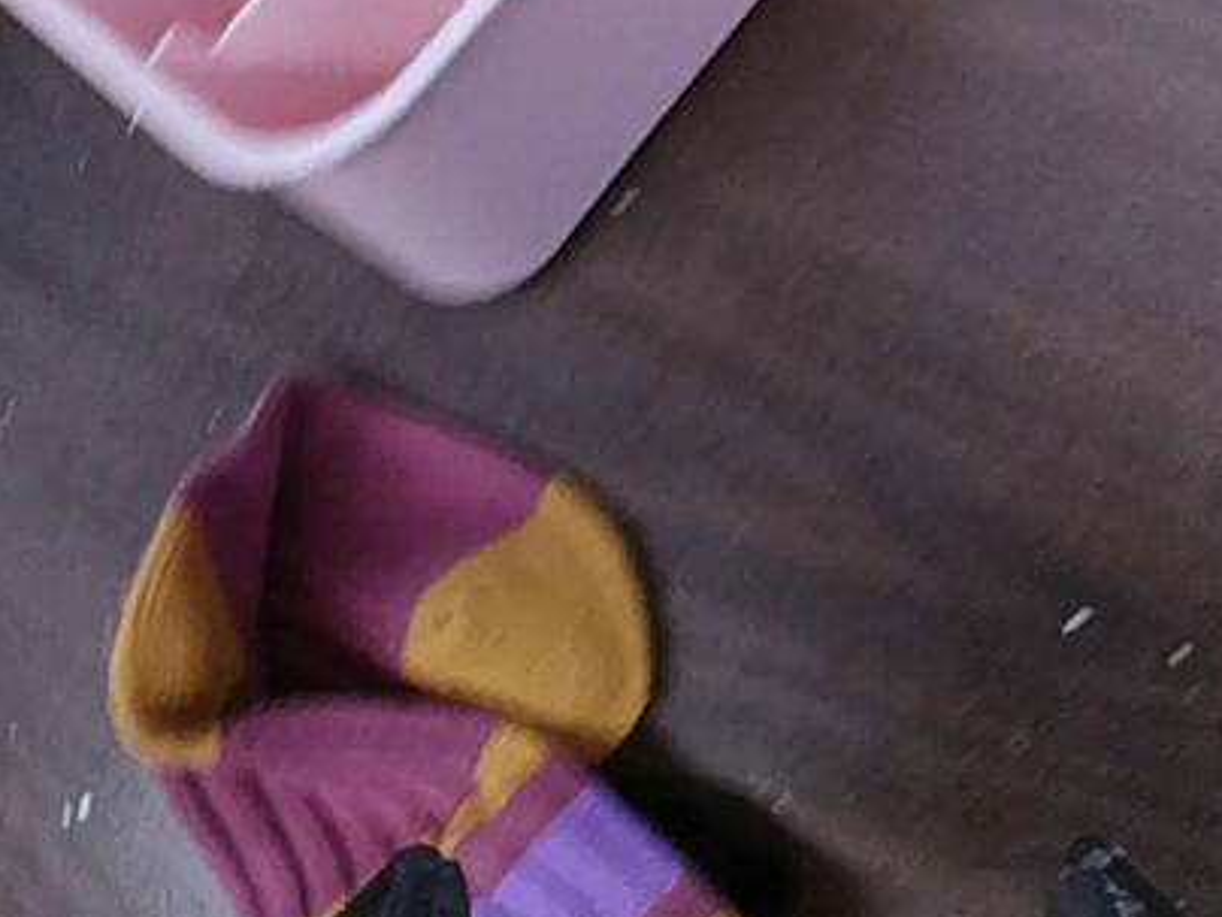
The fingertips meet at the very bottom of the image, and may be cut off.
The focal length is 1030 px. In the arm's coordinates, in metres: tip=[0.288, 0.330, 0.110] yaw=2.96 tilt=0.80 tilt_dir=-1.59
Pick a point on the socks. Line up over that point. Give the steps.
Socks: at (403, 691)
Where the gripper would land: (833, 822)
Error right in the picture ≈ -0.079 m
Error up in the picture ≈ 0.024 m
Picture right, in the arm's axes = (cos(yaw), sin(yaw)) = (cos(2.96), sin(2.96)) = (-0.984, 0.181)
Picture up, in the arm's axes = (-sin(yaw), cos(yaw)) = (-0.181, -0.984)
Move = error right · picture right + error up · picture up = -0.079 · (-0.984, 0.181) + 0.024 · (-0.181, -0.984) = (0.073, -0.038) m
Target = tip + move = (0.288, 0.330) + (0.073, -0.038) = (0.361, 0.292) m
Length of the move = √(0.073² + (-0.038)²) = 0.082 m
Lined up before moving (within 0.02 m)? 0.082 ≥ 0.02, so no
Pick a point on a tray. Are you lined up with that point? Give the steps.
Tray: at (633, 28)
Where the gripper would land: (833, 822)
Error right in the picture ≈ -0.027 m
Error up in the picture ≈ 0.142 m
Picture right, in the arm's axes = (cos(yaw), sin(yaw)) = (cos(2.96), sin(2.96)) = (-0.984, 0.181)
Picture up, in the arm's axes = (-sin(yaw), cos(yaw)) = (-0.181, -0.984)
Move = error right · picture right + error up · picture up = -0.027 · (-0.984, 0.181) + 0.142 · (-0.181, -0.984) = (0.001, -0.145) m
Target = tip + move = (0.288, 0.330) + (0.001, -0.145) = (0.289, 0.185) m
Length of the move = √(0.001² + (-0.145)²) = 0.145 m
Lined up (within 0.02 m)? 0.145 ≥ 0.02, so no
